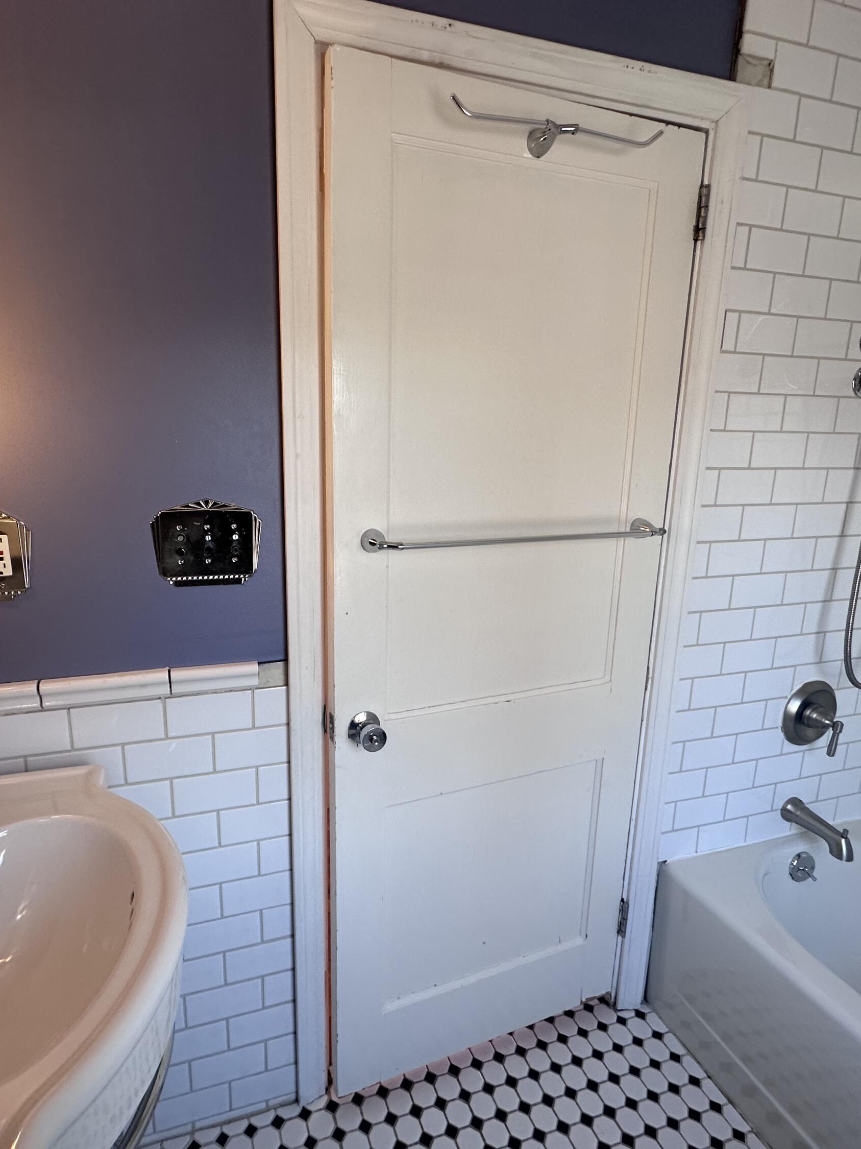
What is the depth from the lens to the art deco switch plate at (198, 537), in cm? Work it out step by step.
Edge pixels: (152, 536), (260, 536)
True size across the view ~ 18.7 cm
Size in the image = 260 - 152 = 108 px
Focal length ~ 620 px
Depth = focal length * true size / size in the image = 620 * 18.7 / 108 = 107.4 cm
